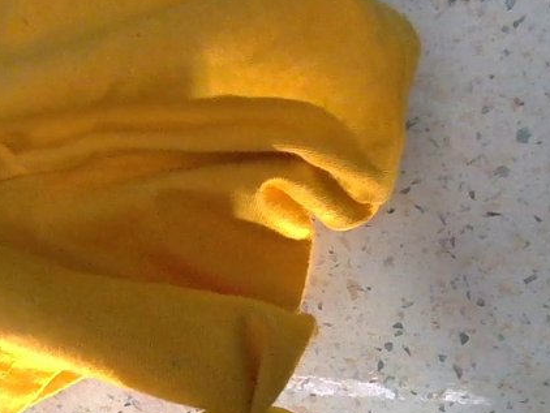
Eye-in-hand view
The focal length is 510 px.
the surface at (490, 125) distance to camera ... 14.1 cm
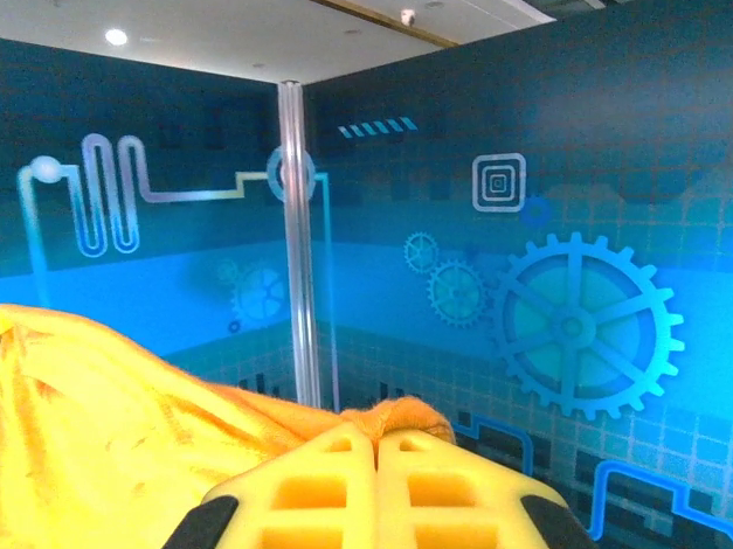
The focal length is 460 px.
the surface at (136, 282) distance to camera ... 81.7 cm
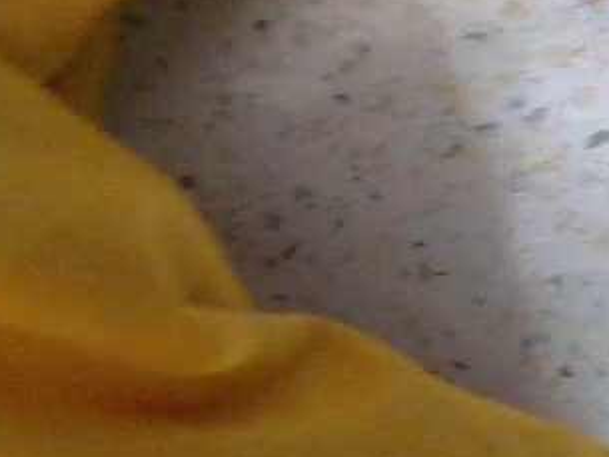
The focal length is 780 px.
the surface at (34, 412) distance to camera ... 8.8 cm
